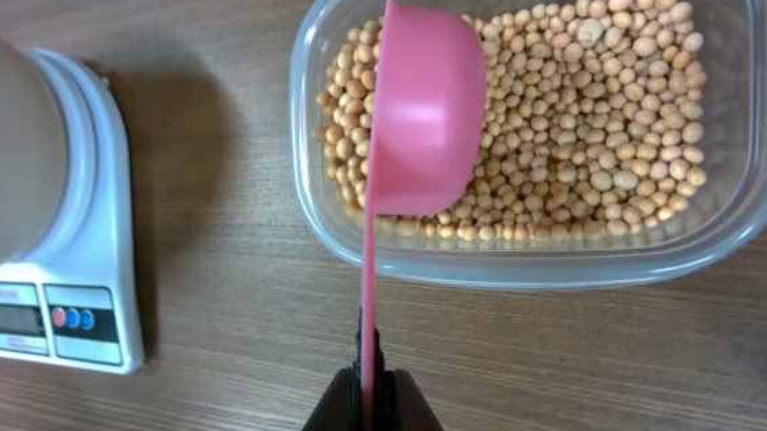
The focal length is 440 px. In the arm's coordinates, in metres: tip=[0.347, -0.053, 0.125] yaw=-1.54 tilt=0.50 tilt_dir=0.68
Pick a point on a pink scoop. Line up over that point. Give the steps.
Pink scoop: at (429, 98)
Spot straight below the gripper: (460, 289)
Error right in the image ~ 0.004 m
Error up in the image ~ 0.070 m
Image right, in the arm's axes = (cos(yaw), sin(yaw)) = (cos(-1.54), sin(-1.54)) = (0.031, -1.000)
Image up, in the arm's axes = (-sin(yaw), cos(yaw)) = (1.000, 0.031)
Move = error right * image right + error up * image up = 0.004 * (0.031, -1.000) + 0.070 * (1.000, 0.031) = (0.070, -0.002) m
Target = tip + move = (0.347, -0.053) + (0.070, -0.002) = (0.417, -0.055) m
Length of the move = sqrt(0.070**2 + (-0.002)**2) = 0.070 m
Lined up already (within 0.02 m)? 0.070 >= 0.02, so no
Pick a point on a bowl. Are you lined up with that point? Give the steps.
Bowl: at (752, 18)
Spot straight below the gripper: (460, 289)
Error right in the image ~ 0.092 m
Error up in the image ~ 0.096 m
Image right, in the arm's axes = (cos(yaw), sin(yaw)) = (cos(-1.54), sin(-1.54)) = (0.031, -1.000)
Image up, in the arm's axes = (-sin(yaw), cos(yaw)) = (1.000, 0.031)
Move = error right * image right + error up * image up = 0.092 * (0.031, -1.000) + 0.096 * (1.000, 0.031) = (0.099, -0.089) m
Target = tip + move = (0.347, -0.053) + (0.099, -0.089) = (0.446, -0.142) m
Length of the move = sqrt(0.099**2 + (-0.089)**2) = 0.133 m
Lined up (within 0.02 m)? 0.133 >= 0.02, so no
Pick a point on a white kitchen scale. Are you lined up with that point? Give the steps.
White kitchen scale: at (57, 302)
Spot straight below the gripper: (460, 289)
Error right in the image ~ -0.274 m
Error up in the image ~ -0.025 m
Image right, in the arm's axes = (cos(yaw), sin(yaw)) = (cos(-1.54), sin(-1.54)) = (0.031, -1.000)
Image up, in the arm's axes = (-sin(yaw), cos(yaw)) = (1.000, 0.031)
Move = error right * image right + error up * image up = -0.274 * (0.031, -1.000) + (-0.025) * (1.000, 0.031) = (-0.033, 0.273) m
Target = tip + move = (0.347, -0.053) + (-0.033, 0.273) = (0.314, 0.220) m
Length of the move = sqrt((-0.033)**2 + 0.273**2) = 0.275 m
Lined up (within 0.02 m)? 0.275 >= 0.02, so no
